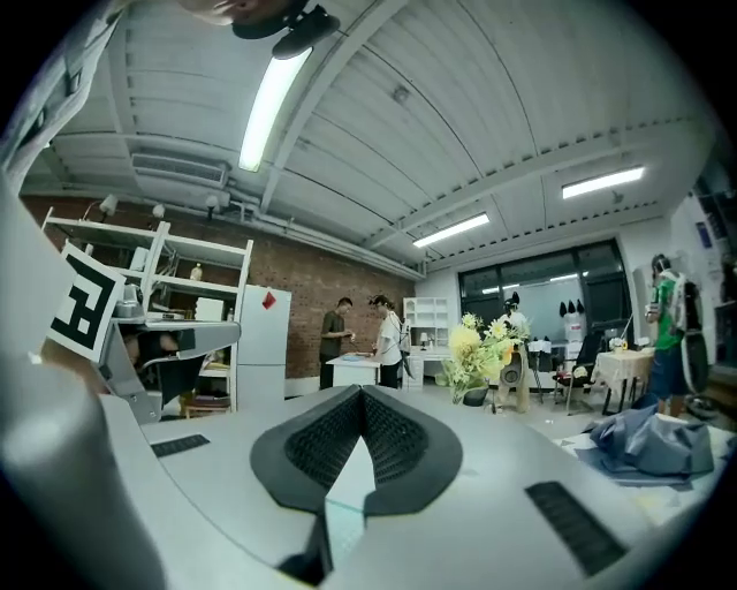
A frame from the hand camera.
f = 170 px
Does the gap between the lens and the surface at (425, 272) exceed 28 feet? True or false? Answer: False.
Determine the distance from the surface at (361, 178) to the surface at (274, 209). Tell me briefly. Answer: Somewhere around 4.7 feet.
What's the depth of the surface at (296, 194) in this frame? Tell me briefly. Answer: Roughly 6.9 feet from the viewpoint.
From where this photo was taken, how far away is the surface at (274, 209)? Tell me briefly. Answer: About 7.8 feet.
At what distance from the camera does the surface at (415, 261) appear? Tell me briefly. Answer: Roughly 13.7 feet from the viewpoint.
